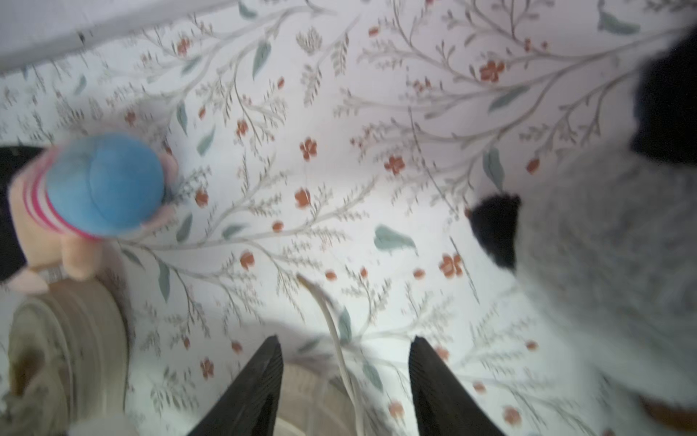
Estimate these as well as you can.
Work out how far the spot at pixel (179, 270) is from the camera's viewpoint. (in centimeters) Reply in plain English.
=> Seen from the camera, the spot at pixel (179, 270) lies at a depth of 24.2 centimeters.
Work out how far the spot at pixel (280, 185) is from the camera's viewpoint. (in centimeters) Reply in plain English.
=> The spot at pixel (280, 185) sits 21.5 centimeters from the camera.
Would you say the spot at pixel (550, 279) sits under 20 centimeters away from the camera?
=> Yes
